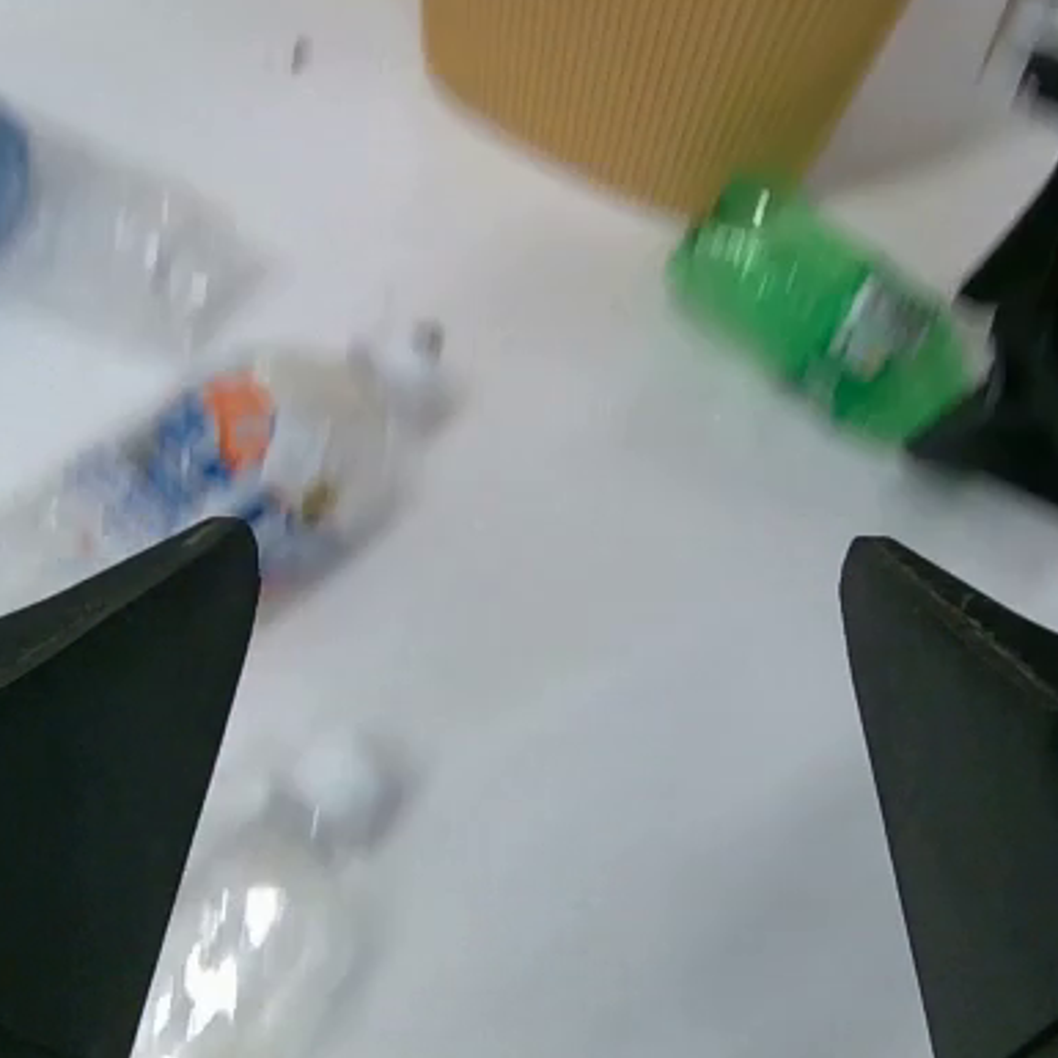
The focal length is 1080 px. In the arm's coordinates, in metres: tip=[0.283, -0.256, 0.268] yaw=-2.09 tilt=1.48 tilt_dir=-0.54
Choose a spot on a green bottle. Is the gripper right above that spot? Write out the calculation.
Green bottle: at (853, 331)
Going straight down, the gripper lands at: (430, 895)
Offset right in the picture ≈ 0.140 m
Offset up in the picture ≈ 0.196 m
Picture right, in the arm's axes = (cos(yaw), sin(yaw)) = (cos(-2.09), sin(-2.09)) = (-0.496, -0.868)
Picture up, in the arm's axes = (-sin(yaw), cos(yaw)) = (0.868, -0.496)
Move = offset right × picture right + offset up × picture up = 0.140 × (-0.496, -0.868) + 0.196 × (0.868, -0.496) = (0.101, -0.219) m
Goal = tip + move = (0.283, -0.256) + (0.101, -0.219) = (0.384, -0.475) m
Distance to move = √(0.101² + (-0.219)²) = 0.241 m
Lined up (within 0.02 m)? 0.241 ≥ 0.02, so no
